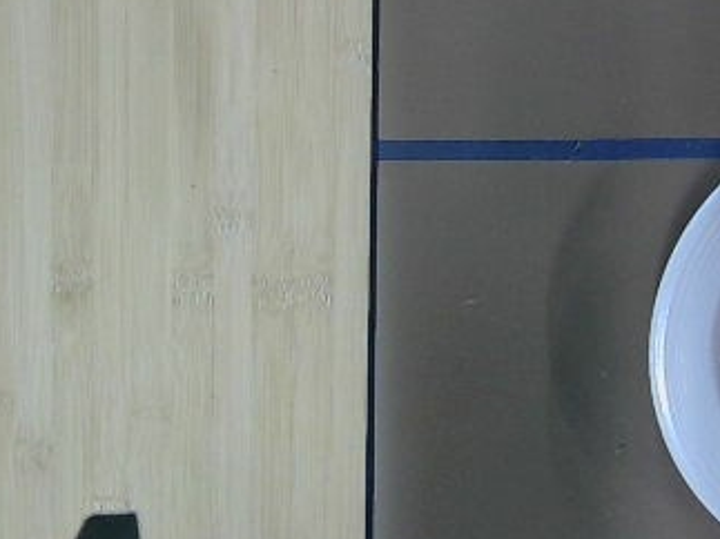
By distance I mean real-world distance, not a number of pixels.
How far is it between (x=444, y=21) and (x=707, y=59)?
0.416 feet

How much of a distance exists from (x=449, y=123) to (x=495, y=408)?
0.468 ft

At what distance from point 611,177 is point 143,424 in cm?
25.7

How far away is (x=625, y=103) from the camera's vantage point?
1.621ft

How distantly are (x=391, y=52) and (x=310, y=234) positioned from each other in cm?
9.5

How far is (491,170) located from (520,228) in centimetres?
3.2

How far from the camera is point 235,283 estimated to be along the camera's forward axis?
496 millimetres

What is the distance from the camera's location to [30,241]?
19.42 inches

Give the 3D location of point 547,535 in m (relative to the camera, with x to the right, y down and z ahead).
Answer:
(0.093, 0.133, 0.528)

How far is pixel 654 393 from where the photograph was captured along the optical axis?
19.31 inches

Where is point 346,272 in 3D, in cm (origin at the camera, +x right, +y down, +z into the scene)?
(-0.7, 0.1, 49.7)

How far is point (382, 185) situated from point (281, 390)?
111mm

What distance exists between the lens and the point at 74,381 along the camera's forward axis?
50.5 cm

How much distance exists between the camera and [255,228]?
0.492 m

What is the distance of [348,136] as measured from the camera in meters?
0.486

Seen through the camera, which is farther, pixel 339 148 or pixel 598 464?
pixel 598 464

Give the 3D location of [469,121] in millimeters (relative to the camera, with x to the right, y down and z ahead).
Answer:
(52, -71, 494)

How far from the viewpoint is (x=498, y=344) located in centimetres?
51.3

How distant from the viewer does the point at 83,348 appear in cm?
50.2

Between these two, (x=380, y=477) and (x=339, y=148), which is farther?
(x=380, y=477)

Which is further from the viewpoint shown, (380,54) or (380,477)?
(380,477)
